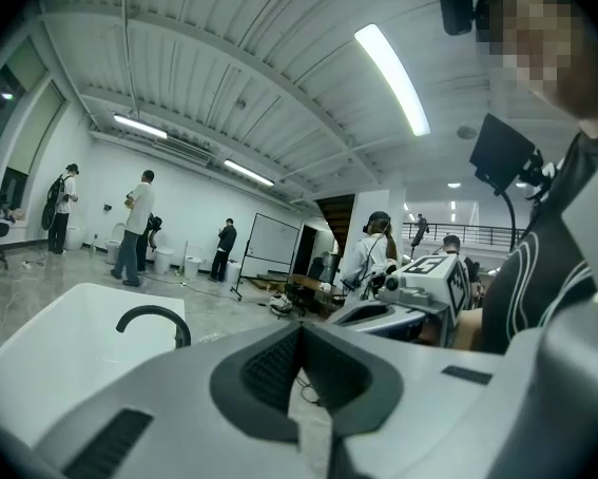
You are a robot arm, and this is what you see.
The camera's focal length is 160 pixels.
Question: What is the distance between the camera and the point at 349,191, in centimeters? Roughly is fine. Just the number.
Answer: 298

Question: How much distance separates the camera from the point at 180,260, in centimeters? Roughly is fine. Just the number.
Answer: 318

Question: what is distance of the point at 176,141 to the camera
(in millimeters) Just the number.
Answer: 2321

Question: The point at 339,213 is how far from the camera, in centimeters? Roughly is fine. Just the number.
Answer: 346

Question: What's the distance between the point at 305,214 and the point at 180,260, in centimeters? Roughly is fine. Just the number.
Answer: 350

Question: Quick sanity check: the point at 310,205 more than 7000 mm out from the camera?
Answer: no

